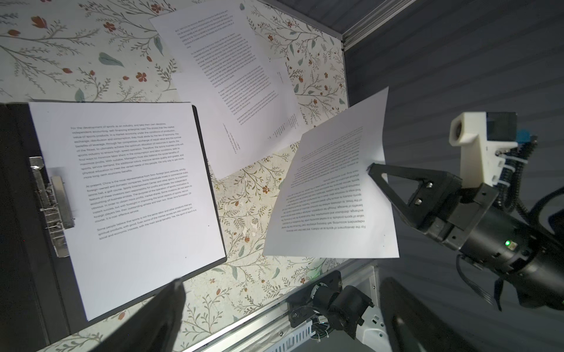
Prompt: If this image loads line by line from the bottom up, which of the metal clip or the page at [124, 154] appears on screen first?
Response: the metal clip

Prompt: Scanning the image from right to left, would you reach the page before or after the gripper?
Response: after

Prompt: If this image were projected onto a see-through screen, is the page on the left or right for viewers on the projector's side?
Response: left

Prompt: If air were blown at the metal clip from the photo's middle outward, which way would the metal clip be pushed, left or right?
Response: left

